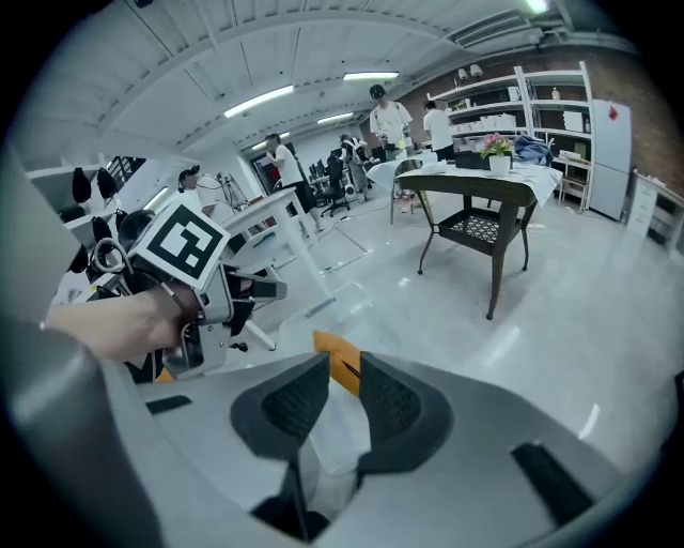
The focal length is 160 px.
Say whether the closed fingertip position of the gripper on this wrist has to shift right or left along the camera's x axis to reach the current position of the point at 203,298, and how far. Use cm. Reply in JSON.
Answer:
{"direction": "left", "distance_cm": 11.8}

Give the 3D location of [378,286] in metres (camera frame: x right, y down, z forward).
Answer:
(0.236, 0.093, 1.156)

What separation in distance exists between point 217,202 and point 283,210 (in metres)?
1.35

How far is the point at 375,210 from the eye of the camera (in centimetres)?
257.4

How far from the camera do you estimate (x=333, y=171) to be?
285.5cm

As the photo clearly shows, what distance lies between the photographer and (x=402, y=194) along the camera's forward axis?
5.147 ft

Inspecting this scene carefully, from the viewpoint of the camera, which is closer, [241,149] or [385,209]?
[385,209]

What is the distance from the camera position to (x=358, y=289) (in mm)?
781

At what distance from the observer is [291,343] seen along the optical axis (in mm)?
688

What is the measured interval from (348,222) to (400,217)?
0.85 metres

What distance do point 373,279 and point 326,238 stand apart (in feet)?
4.21

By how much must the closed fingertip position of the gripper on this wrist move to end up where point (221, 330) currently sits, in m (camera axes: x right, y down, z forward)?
(-0.121, 0.005, 0.030)

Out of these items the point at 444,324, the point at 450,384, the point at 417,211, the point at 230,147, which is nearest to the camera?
the point at 450,384

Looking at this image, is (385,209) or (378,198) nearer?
(385,209)

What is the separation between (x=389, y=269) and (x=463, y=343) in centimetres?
75.7

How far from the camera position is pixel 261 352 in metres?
0.99

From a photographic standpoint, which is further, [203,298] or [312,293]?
[312,293]

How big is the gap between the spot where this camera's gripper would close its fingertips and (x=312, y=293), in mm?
1275

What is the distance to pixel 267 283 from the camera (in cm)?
19.0

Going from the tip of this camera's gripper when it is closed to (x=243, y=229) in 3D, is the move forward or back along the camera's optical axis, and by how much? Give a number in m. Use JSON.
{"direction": "forward", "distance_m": 0.466}

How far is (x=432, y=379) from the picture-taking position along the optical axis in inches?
2.48

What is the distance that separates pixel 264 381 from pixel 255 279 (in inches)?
5.50

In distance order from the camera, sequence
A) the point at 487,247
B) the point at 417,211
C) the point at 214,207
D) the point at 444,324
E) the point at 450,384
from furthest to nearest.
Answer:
the point at 417,211, the point at 214,207, the point at 444,324, the point at 487,247, the point at 450,384

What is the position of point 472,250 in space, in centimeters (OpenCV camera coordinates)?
(99.8, -17.8, 107.6)

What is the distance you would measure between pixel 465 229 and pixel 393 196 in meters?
1.08

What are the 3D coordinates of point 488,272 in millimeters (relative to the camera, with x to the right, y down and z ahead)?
(955, -8, 874)

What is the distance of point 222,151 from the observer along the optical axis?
3007mm
